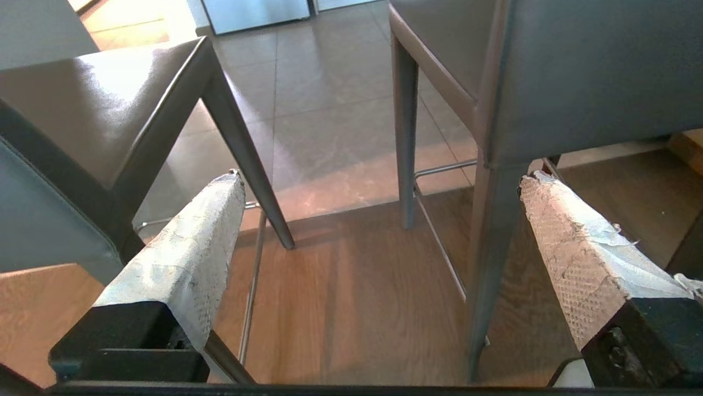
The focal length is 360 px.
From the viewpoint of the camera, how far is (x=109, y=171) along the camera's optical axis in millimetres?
335

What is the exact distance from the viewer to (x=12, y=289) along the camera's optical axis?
99.5 cm

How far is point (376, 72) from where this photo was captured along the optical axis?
5.289ft

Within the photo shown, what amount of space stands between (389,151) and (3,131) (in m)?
1.050

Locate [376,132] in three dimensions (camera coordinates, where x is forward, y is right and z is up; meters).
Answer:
(1.291, 0.089, 0.251)

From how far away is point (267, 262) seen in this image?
0.955m

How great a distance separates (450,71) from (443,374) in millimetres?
582

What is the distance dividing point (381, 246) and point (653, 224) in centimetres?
68.0

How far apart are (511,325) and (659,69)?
23.91 inches

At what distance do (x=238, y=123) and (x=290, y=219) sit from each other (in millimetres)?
441

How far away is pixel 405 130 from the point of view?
0.748 meters

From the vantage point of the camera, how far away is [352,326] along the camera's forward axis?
2.624 feet

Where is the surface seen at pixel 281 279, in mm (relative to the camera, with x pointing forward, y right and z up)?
(908, -180, -198)

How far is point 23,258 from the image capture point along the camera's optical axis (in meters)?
0.299

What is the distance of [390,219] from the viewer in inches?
39.41

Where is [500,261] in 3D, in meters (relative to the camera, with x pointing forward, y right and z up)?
(0.434, 0.182, -0.073)

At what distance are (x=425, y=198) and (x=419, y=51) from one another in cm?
59.7

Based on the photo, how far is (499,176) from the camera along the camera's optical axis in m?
0.339

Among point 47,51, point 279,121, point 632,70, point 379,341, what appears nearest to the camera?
point 632,70

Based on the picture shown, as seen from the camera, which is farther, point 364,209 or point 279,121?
point 279,121

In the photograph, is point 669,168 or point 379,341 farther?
point 669,168

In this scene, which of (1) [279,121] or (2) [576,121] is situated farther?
(1) [279,121]

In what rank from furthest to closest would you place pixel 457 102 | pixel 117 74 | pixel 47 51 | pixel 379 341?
pixel 47 51 → pixel 379 341 → pixel 117 74 → pixel 457 102
